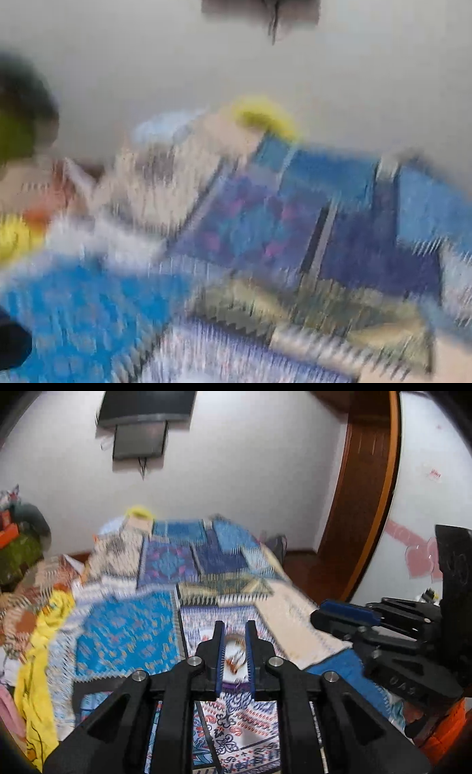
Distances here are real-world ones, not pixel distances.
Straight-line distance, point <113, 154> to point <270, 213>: 125.3 cm.
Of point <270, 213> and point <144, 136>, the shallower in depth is point <270, 213>.
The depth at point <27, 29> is 164.7 cm.
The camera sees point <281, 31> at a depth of 141.9 cm.
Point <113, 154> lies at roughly 177.5 cm from the camera.
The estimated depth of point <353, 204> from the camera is 76.4 cm.
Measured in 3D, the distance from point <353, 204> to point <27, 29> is 163.2 cm.
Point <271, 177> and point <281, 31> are 84.8 cm apart.
